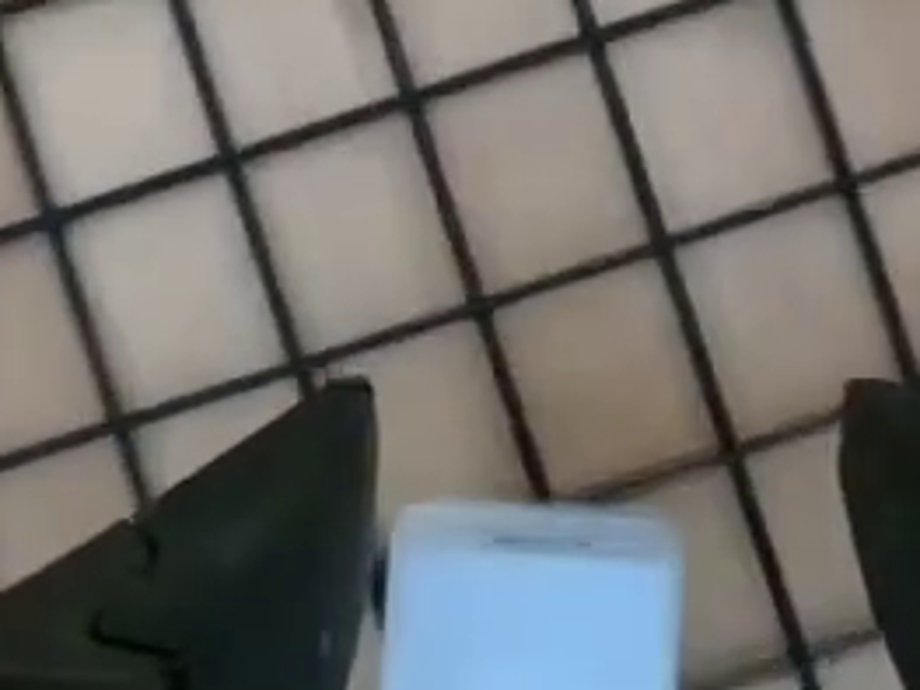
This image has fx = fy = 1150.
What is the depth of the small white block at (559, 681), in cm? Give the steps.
Real size ≈ 3.1 cm
Endpoints: (383, 675), (677, 686)
Size in pixels = sqrt((677 - 383)^2 + (686 - 675)^2) = 294 px
Depth = focal length * real size / size in pixels = 1150 * 3.1 / 294 = 12.1 cm
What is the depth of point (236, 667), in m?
0.07
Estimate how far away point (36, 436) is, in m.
0.15
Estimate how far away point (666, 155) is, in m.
0.15
